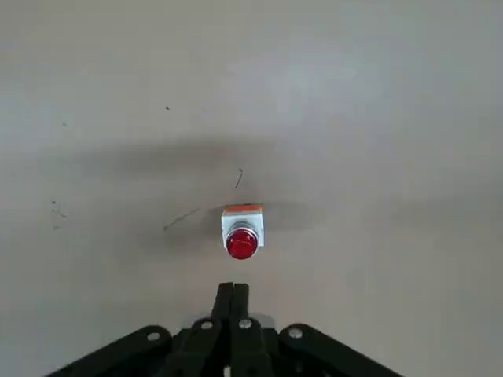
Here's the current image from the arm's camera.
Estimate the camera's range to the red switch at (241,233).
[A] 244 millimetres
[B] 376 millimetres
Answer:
[A]
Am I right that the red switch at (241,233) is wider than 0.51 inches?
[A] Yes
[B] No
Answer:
[A]
